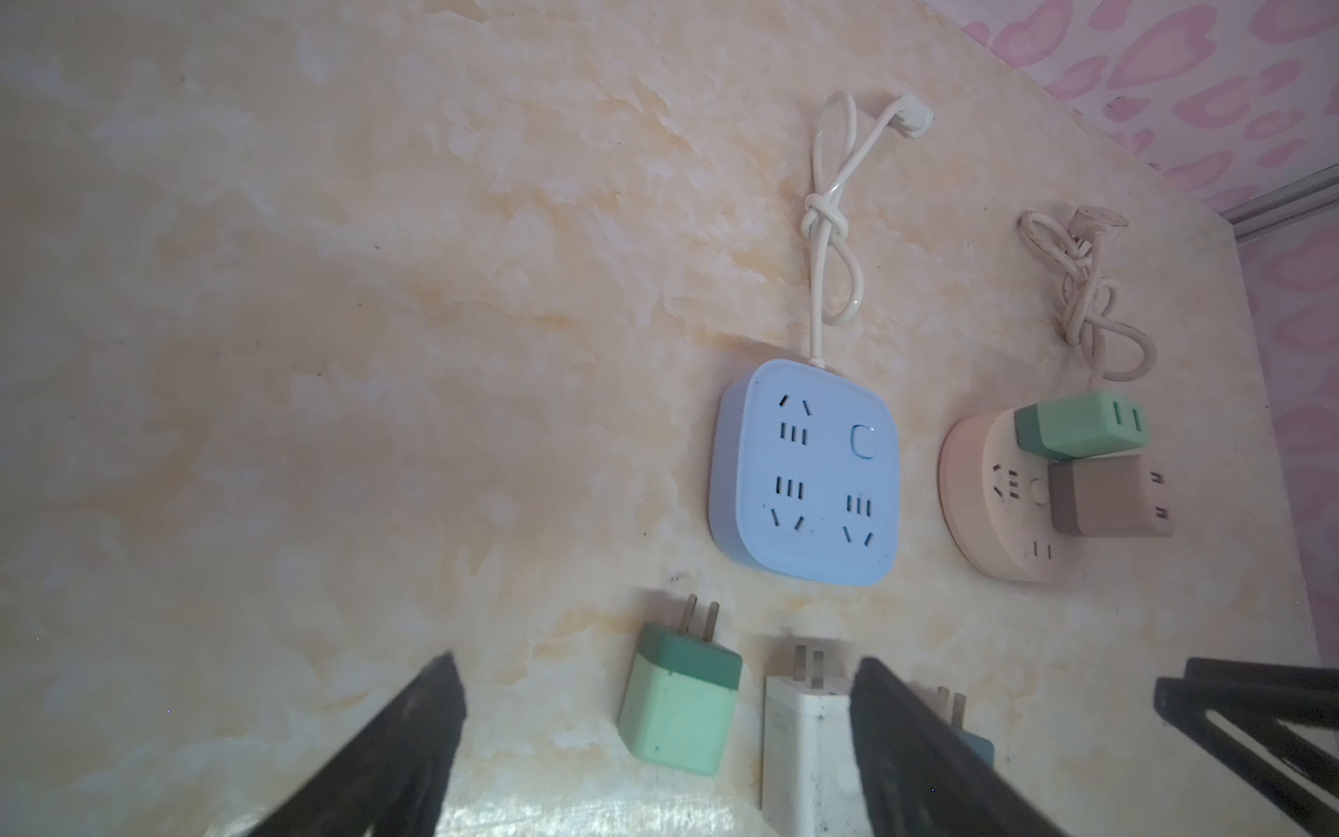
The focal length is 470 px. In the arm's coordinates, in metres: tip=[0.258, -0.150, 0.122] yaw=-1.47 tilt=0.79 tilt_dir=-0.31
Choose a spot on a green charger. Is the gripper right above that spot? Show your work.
Green charger: pixel (681, 695)
Where the gripper would land: (543, 611)
Gap right in the image ≈ 0.051 m
Gap up in the image ≈ -0.029 m
Image right, in the arm's axes = (cos(yaw), sin(yaw)) = (cos(-1.47), sin(-1.47)) = (0.101, -0.995)
Image up, in the arm's axes = (-sin(yaw), cos(yaw)) = (0.995, 0.101)
Move = gap right × image right + gap up × image up = 0.051 × (0.101, -0.995) + (-0.029) × (0.995, 0.101) = (-0.024, -0.054) m
Target = tip + move = (0.258, -0.150) + (-0.024, -0.054) = (0.234, -0.204) m
Length of the move = √((-0.024)² + (-0.054)²) = 0.059 m
Lined up (within 0.02 m)? 0.059 ≥ 0.02, so no
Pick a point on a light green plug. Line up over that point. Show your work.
Light green plug: pixel (1095, 423)
Where the gripper would land: (543, 611)
Gap right in the image ≈ 0.279 m
Gap up in the image ≈ 0.084 m
Image right, in the arm's axes = (cos(yaw), sin(yaw)) = (cos(-1.47), sin(-1.47)) = (0.101, -0.995)
Image up, in the arm's axes = (-sin(yaw), cos(yaw)) = (0.995, 0.101)
Move = gap right × image right + gap up × image up = 0.279 × (0.101, -0.995) + 0.084 × (0.995, 0.101) = (0.112, -0.269) m
Target = tip + move = (0.258, -0.150) + (0.112, -0.269) = (0.370, -0.419) m
Length of the move = √(0.112² + (-0.269)²) = 0.291 m
Lined up already (within 0.02 m)? 0.291 ≥ 0.02, so no
